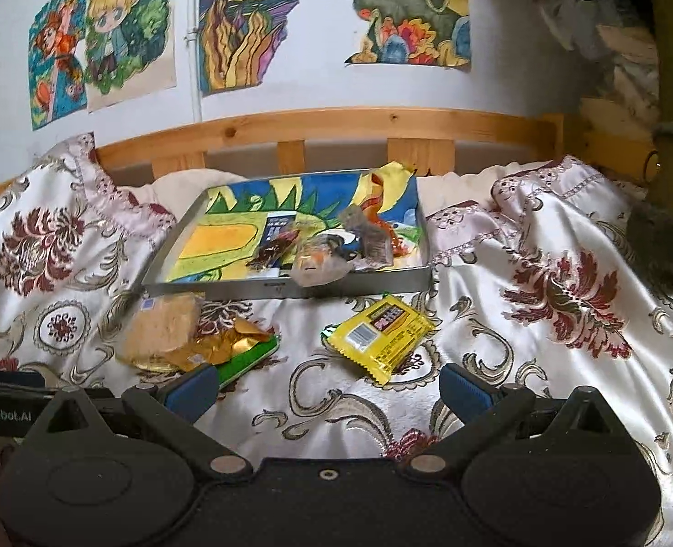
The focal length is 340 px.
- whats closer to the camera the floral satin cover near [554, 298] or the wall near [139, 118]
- the floral satin cover
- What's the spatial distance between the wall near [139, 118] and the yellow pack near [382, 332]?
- 27.3 inches
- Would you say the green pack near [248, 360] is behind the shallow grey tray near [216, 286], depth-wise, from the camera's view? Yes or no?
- no
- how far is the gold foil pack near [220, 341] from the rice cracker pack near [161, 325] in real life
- 3.2 inches
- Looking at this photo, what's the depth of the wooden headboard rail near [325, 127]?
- 21.4 inches
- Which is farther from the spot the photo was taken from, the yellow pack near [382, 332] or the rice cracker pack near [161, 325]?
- the rice cracker pack
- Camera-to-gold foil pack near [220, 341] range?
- 11.5 inches
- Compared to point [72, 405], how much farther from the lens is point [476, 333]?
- 8.1 inches
